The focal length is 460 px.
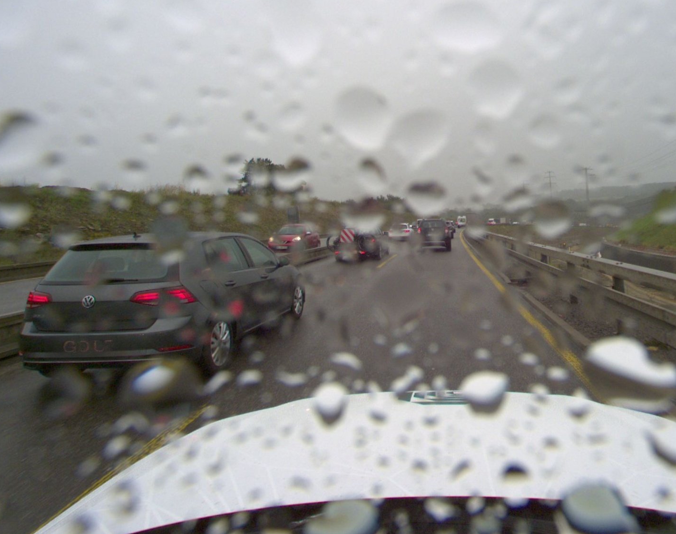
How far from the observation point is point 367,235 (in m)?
17.0

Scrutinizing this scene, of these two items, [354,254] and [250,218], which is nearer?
[354,254]

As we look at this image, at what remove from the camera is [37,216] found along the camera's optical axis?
29063 mm

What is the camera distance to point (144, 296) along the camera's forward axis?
14.2 feet

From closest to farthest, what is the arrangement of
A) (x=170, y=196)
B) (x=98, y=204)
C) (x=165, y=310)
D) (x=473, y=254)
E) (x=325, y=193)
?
(x=165, y=310), (x=325, y=193), (x=473, y=254), (x=98, y=204), (x=170, y=196)

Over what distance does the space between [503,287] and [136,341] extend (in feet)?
25.1

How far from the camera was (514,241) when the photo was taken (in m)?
12.3

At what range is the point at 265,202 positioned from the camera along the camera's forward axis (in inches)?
2672

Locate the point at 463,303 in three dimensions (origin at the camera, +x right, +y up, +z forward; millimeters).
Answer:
(2312, -653, 8212)

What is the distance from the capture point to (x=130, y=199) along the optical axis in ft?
133

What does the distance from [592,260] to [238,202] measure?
57.5 m

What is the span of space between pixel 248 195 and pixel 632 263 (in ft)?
214

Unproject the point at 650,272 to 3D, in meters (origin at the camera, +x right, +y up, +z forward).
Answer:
(3.24, -0.09, 4.28)

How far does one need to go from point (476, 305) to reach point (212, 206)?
46054 millimetres

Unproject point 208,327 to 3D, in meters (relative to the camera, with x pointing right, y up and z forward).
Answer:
(-1.16, -0.54, 4.80)

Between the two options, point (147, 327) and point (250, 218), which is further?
point (250, 218)

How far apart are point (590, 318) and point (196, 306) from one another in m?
4.99

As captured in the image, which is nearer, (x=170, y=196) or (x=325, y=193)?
(x=325, y=193)

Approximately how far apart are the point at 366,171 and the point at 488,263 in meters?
5.49

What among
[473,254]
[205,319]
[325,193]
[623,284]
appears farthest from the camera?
[473,254]

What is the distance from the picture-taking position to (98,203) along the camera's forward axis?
3594 cm

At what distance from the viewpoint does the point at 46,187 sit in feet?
114

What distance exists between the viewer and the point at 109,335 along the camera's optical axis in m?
4.28
